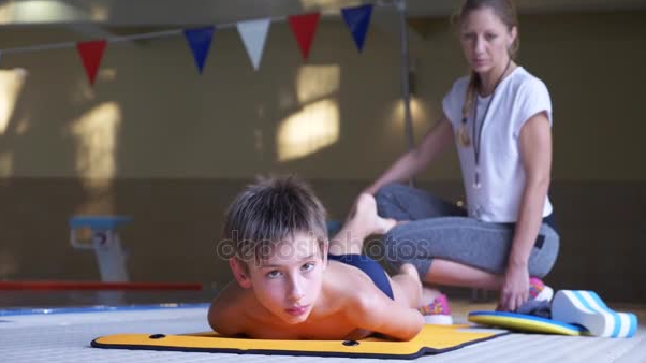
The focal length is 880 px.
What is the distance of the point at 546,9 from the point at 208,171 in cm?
318

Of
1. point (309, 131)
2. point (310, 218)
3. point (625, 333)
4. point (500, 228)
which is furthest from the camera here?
point (309, 131)

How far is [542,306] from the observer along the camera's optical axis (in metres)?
2.53

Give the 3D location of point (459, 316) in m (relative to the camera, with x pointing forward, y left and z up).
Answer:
(3.55, -0.55, -0.55)

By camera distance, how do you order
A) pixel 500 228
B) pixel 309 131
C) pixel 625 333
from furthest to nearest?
1. pixel 309 131
2. pixel 500 228
3. pixel 625 333

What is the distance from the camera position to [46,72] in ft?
25.1

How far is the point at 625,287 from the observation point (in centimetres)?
643

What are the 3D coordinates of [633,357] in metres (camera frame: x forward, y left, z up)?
(1.80, -0.64, -0.36)

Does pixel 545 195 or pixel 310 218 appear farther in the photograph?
pixel 545 195

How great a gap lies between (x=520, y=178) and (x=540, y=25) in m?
4.21

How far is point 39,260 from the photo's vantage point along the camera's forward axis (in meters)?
7.62

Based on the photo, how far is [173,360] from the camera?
5.14 ft

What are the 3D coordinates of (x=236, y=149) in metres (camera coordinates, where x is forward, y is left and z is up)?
(7.40, 0.73, 0.27)

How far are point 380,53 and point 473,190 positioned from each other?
4.33 m

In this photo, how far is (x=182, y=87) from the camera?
7469 millimetres

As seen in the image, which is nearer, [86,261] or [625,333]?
[625,333]

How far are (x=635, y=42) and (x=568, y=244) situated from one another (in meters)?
1.57

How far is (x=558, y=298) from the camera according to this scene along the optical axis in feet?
8.08

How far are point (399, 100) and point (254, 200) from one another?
5314 millimetres

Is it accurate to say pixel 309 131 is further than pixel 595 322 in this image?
Yes

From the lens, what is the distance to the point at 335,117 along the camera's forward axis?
7078 mm

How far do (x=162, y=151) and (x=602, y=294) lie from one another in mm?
3757

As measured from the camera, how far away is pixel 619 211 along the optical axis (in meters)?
6.55
